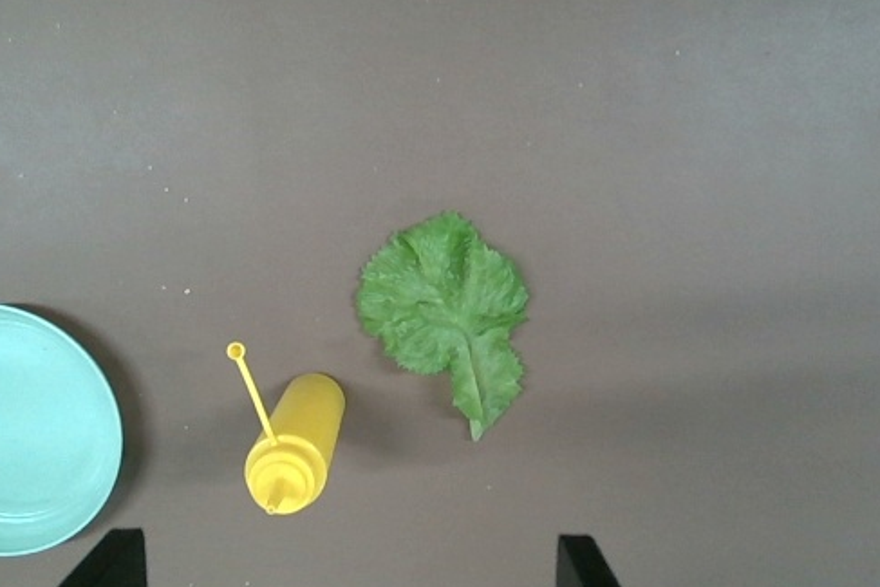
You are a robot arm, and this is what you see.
In image pixel coordinates, with x growing rightward, does the yellow squeeze bottle at (288, 463) have a smaller x value than the green lettuce leaf?
Yes.
Moving the yellow squeeze bottle at (288, 463) away from the photo's centre by pulling: which side is the puller on, left or right?
Left.
